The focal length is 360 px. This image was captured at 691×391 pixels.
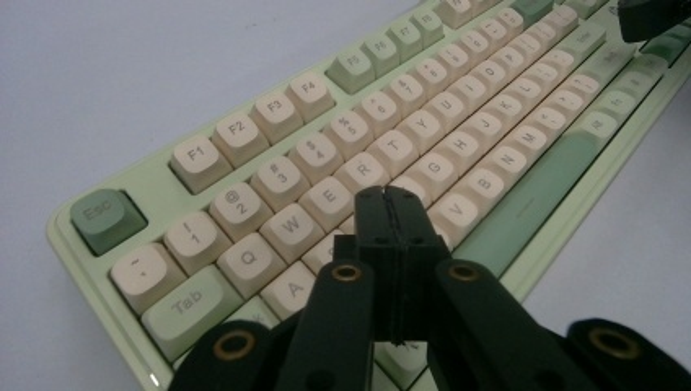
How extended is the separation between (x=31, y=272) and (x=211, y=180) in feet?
0.28

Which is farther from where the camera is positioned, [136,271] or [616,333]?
[136,271]

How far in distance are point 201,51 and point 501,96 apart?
183 millimetres

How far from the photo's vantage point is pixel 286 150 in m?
0.15

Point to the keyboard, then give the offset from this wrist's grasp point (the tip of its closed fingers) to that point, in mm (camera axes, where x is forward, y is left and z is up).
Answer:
(457, 123), offset (55, -43, 42)

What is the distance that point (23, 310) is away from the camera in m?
0.14

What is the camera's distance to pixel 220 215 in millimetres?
127

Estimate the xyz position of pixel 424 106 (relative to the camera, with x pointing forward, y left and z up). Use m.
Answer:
(0.169, -0.038, 0.043)

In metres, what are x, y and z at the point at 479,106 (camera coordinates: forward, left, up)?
(0.177, -0.067, 0.045)

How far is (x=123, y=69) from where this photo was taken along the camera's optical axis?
0.702 ft

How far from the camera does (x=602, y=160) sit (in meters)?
0.17

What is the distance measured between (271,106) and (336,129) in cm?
2.9

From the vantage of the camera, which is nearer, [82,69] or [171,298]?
[171,298]

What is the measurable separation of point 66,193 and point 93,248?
6.8cm

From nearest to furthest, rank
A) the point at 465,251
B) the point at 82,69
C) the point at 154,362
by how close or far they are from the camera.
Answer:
the point at 154,362, the point at 465,251, the point at 82,69

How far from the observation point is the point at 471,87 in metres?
0.18

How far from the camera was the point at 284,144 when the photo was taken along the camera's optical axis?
0.499 feet

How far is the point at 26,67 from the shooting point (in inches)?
8.26
